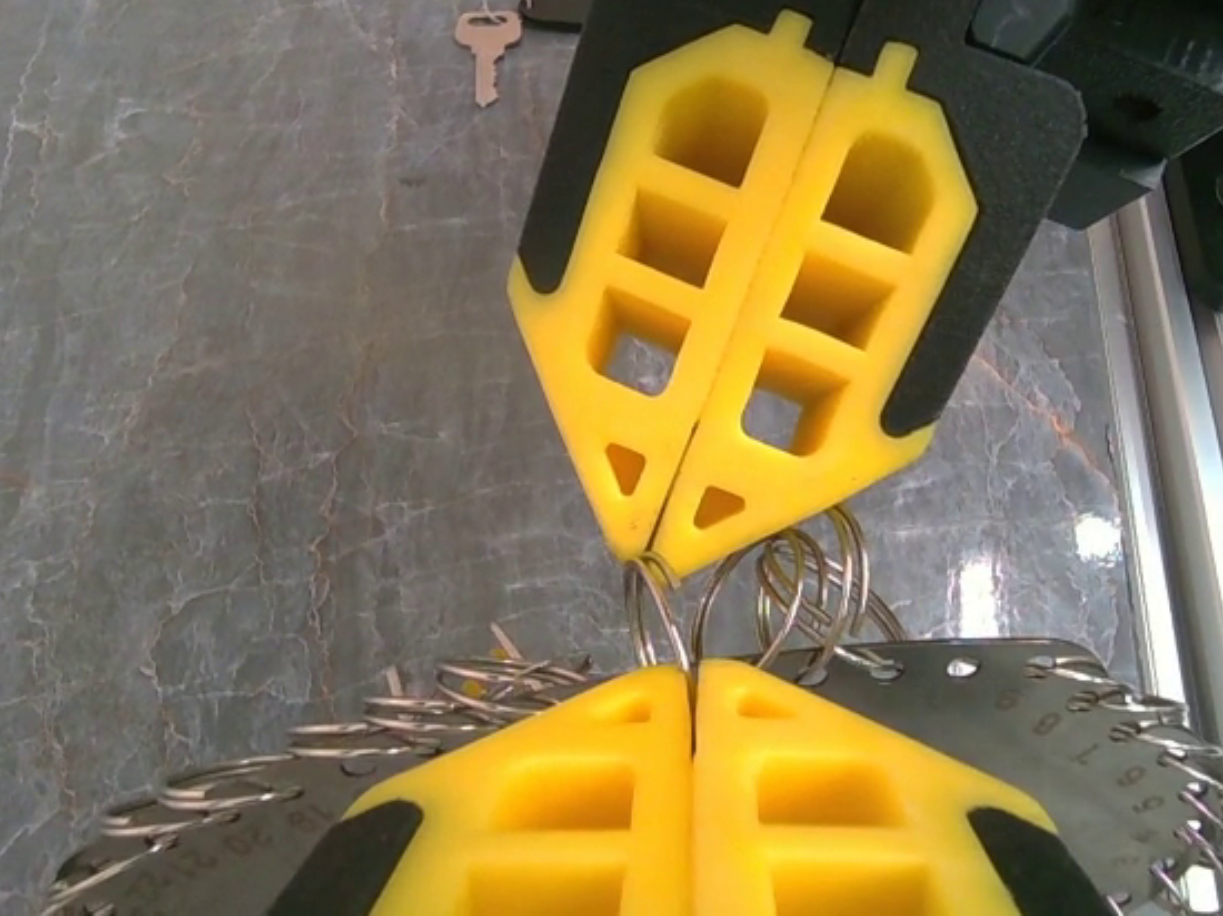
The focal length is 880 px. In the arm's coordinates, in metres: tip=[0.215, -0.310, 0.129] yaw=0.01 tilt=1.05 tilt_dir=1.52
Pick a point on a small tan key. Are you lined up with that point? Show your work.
Small tan key: pixel (490, 45)
Going straight down, the gripper lands at: (639, 841)
Error right in the picture ≈ -0.064 m
Error up in the picture ≈ 0.267 m
Picture right, in the arm's axes = (cos(yaw), sin(yaw)) = (cos(0.01), sin(0.01)) = (1.000, 0.010)
Picture up, in the arm's axes = (-sin(yaw), cos(yaw)) = (-0.010, 1.000)
Move = error right · picture right + error up · picture up = -0.064 · (1.000, 0.010) + 0.267 · (-0.010, 1.000) = (-0.067, 0.266) m
Goal = tip + move = (0.215, -0.310) + (-0.067, 0.266) = (0.148, -0.044) m
Length of the move = √((-0.067)² + 0.266²) = 0.274 m
Lined up (within 0.02 m)? 0.274 ≥ 0.02, so no
